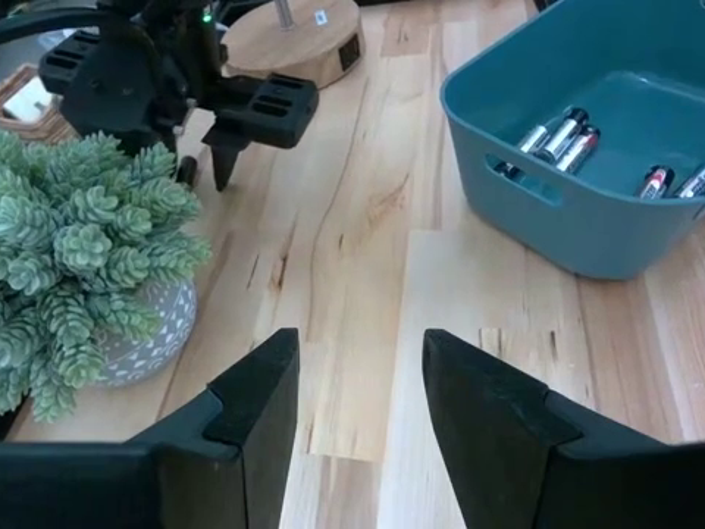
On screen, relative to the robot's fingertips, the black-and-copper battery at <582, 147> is higher.
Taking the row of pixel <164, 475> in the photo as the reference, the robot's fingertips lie above it.
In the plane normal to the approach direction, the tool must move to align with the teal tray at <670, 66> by 23.0 cm right and 7.6 cm up.
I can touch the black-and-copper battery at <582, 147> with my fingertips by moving 15.9 cm right, 2.5 cm up and 21.9 cm forward.
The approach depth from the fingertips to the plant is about 8.5 cm.
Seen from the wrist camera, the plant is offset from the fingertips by 12.9 cm left.
